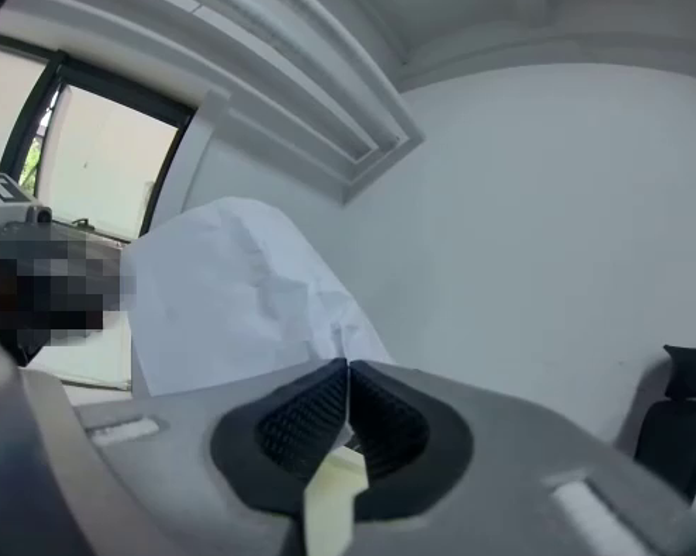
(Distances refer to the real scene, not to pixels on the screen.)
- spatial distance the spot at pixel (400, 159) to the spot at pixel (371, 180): 22 centimetres
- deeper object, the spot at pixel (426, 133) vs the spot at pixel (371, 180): the spot at pixel (371, 180)
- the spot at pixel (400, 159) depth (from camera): 110 centimetres
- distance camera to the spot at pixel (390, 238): 109 centimetres
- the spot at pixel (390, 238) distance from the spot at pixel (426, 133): 65 centimetres
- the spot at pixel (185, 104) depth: 73 centimetres
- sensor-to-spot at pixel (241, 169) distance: 90 centimetres
